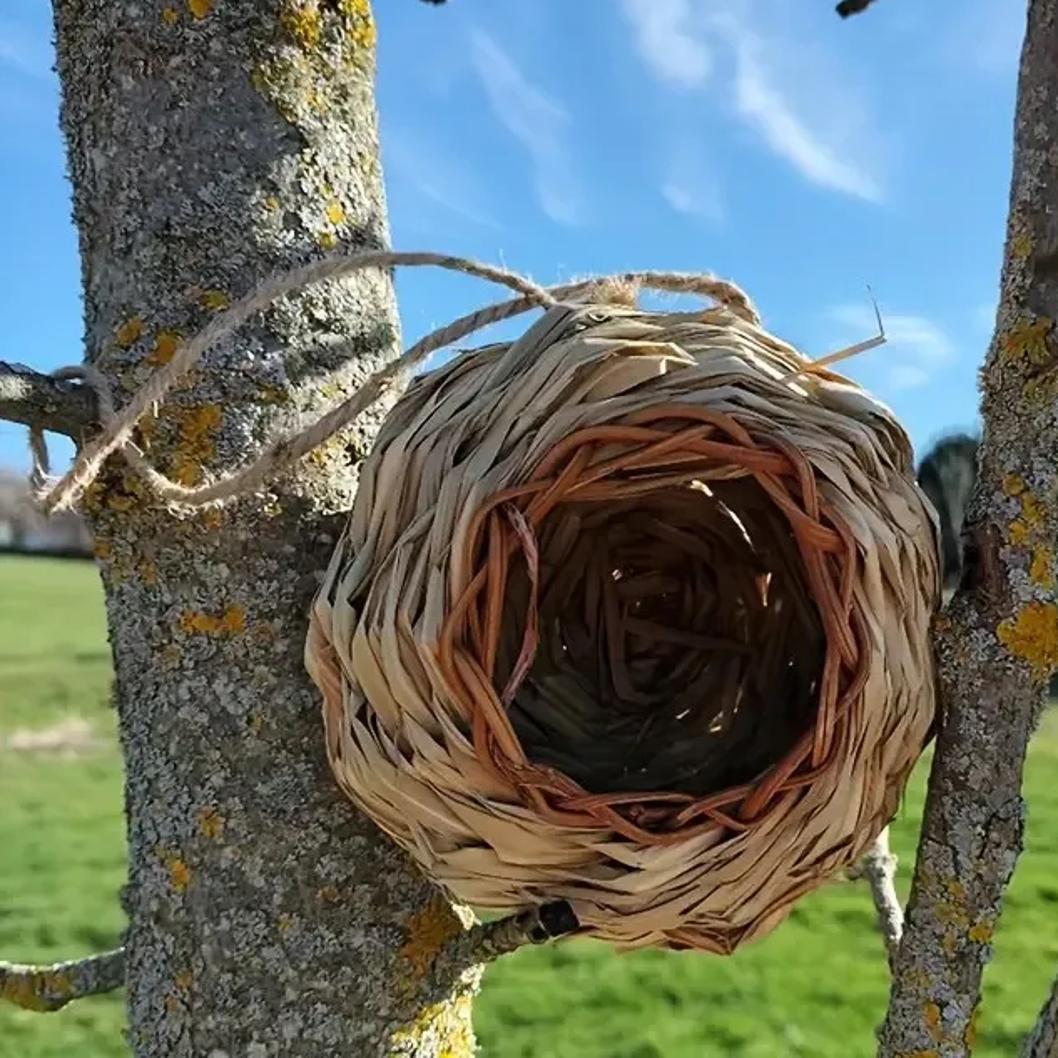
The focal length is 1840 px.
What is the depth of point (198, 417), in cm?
35.2
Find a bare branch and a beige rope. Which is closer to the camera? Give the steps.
Bare branch: at (883, 891), depth ≈ 39.6 cm
Beige rope: at (356, 401), depth ≈ 34.0 cm
Depths: 34.0 < 39.6
Closer: beige rope
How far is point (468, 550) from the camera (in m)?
0.320
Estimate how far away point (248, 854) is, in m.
0.346
